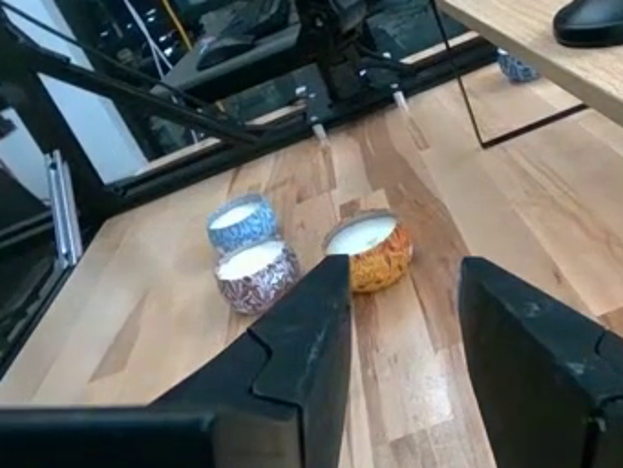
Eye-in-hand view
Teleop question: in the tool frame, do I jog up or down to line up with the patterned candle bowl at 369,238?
Go down.
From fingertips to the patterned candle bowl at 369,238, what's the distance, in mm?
302 mm, roughly.
